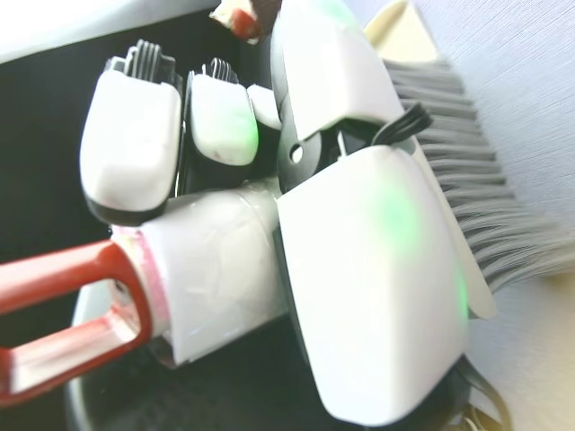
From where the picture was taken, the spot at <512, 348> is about 231 millimeters away.
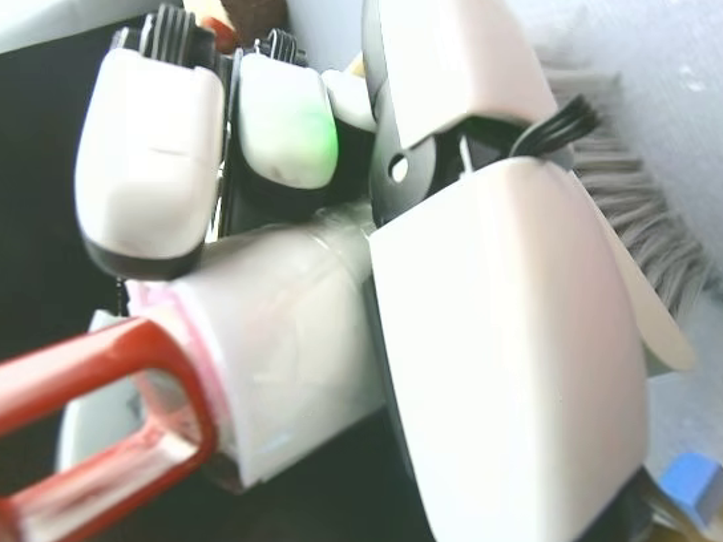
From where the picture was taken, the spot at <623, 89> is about 171 millimeters away.
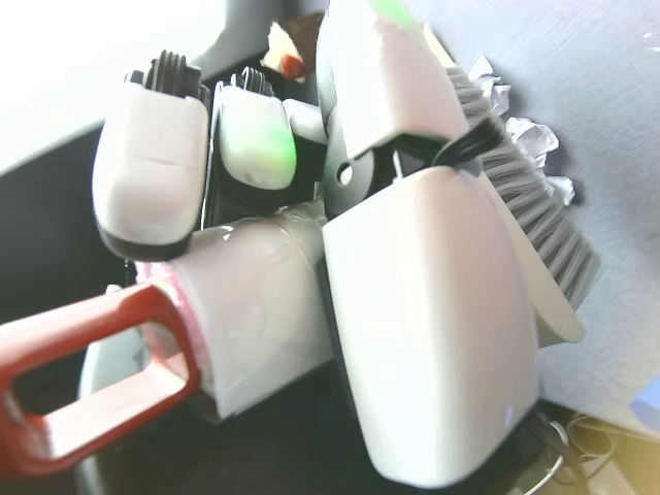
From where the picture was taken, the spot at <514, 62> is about 205 millimeters away.
